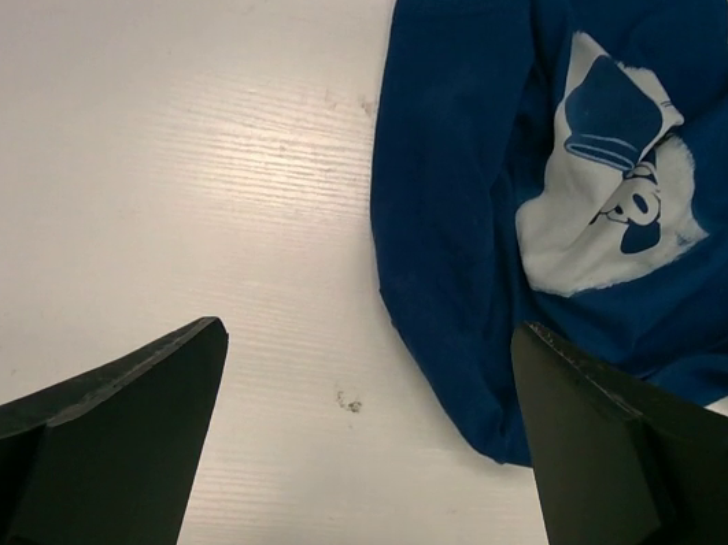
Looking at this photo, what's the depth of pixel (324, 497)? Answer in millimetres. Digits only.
318
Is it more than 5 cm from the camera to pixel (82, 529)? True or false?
True.
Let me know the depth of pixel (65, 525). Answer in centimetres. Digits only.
7.9
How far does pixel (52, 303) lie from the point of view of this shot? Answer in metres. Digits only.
0.317
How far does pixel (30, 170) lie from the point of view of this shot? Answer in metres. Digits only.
0.323
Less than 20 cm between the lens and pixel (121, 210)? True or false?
False.
